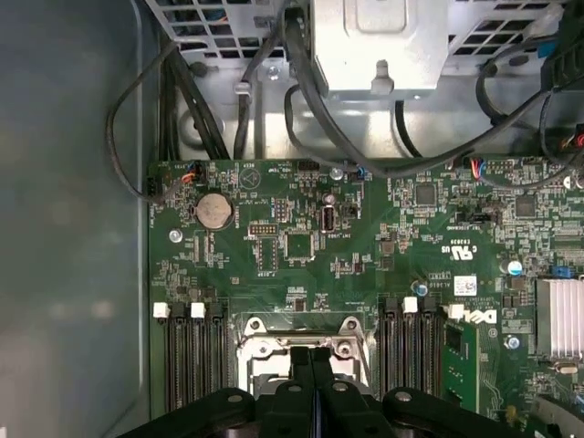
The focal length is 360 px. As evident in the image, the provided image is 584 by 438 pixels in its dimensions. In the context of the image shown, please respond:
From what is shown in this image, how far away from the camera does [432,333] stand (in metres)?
0.205

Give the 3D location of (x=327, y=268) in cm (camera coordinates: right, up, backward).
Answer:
(2.2, -2.6, -21.0)

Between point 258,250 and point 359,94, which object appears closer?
point 359,94

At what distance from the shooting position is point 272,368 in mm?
203

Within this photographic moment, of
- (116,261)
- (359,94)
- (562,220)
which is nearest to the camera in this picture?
(359,94)

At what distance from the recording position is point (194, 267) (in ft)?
0.694

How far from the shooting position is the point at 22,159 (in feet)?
0.373

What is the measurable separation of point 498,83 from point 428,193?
8.8cm

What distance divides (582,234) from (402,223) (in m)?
0.104

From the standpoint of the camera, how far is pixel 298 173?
21.1 cm

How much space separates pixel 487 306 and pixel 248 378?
0.144m

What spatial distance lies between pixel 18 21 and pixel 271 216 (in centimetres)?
13.7

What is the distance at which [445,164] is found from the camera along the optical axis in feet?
0.688

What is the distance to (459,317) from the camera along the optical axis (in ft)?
0.618

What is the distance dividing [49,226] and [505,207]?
0.226 meters

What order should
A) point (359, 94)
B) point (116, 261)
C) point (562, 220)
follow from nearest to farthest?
point (359, 94) → point (116, 261) → point (562, 220)

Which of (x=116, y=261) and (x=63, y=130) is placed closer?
(x=63, y=130)

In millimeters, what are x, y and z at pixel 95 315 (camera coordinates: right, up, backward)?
(-86, -41, -160)

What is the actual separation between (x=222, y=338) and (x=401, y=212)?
0.126 meters

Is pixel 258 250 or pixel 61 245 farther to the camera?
pixel 258 250

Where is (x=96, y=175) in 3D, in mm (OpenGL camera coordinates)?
(-87, 21, -161)

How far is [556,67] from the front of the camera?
15.8cm

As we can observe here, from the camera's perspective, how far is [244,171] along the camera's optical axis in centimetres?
21.2
